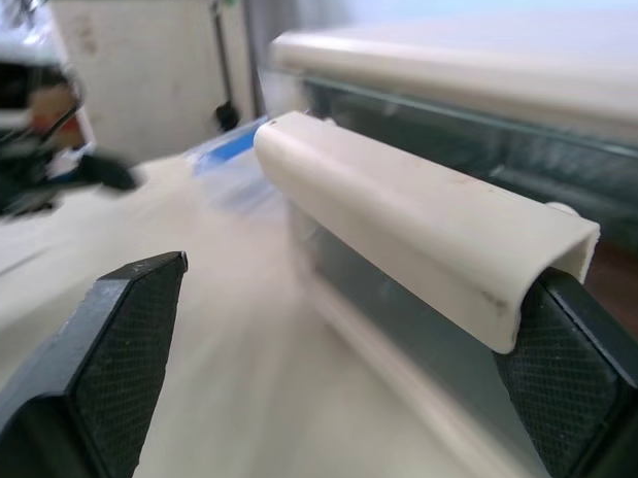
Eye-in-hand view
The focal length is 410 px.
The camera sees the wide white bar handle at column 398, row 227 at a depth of 10.0 centimetres.
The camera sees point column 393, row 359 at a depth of 25.2 centimetres.
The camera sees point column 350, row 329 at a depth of 27.9 centimetres.
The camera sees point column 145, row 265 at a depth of 8.7 centimetres.
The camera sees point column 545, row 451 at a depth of 7.4 centimetres.
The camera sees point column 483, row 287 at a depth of 8.1 centimetres.
